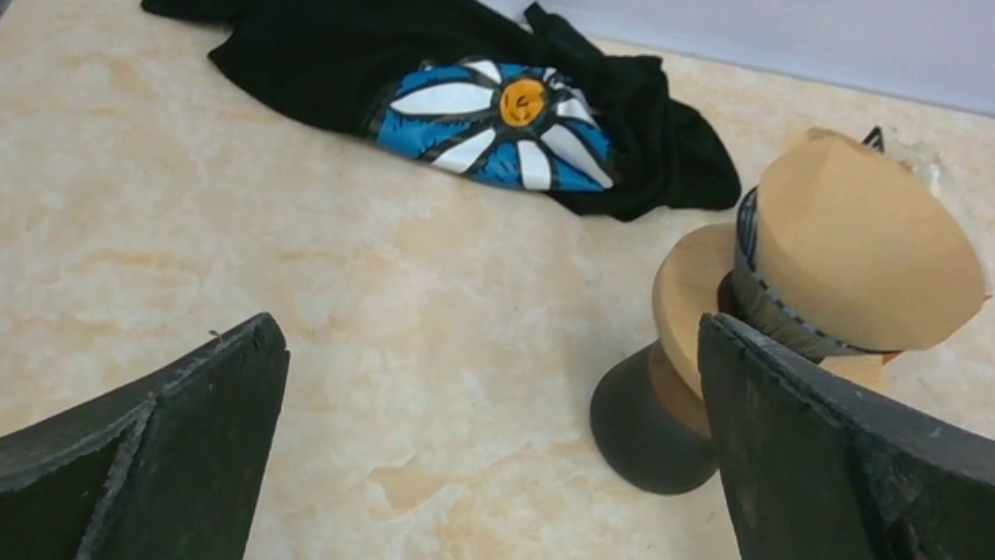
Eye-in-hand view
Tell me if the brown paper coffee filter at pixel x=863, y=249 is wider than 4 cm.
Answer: yep
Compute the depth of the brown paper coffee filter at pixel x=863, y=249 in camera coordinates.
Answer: Maybe 0.289 m.
